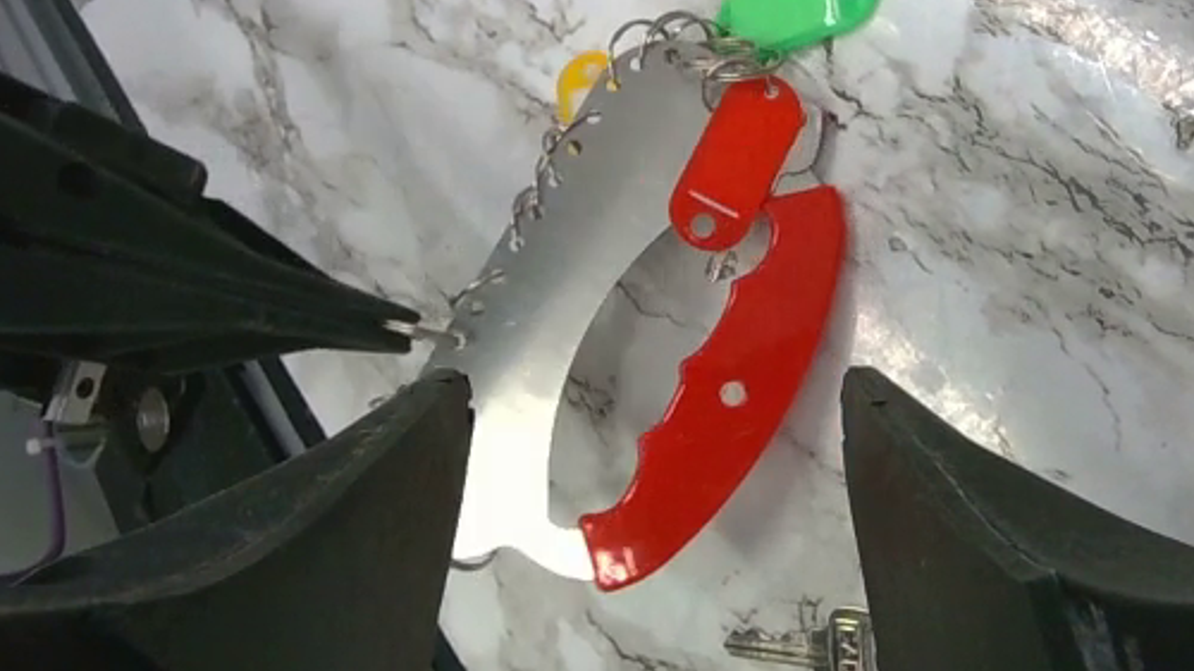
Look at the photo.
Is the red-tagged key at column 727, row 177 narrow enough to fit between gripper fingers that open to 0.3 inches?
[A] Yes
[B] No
[B]
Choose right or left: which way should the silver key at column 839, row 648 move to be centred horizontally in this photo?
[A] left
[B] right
[A]
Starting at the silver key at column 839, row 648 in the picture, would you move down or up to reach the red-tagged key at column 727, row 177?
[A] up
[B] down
[A]
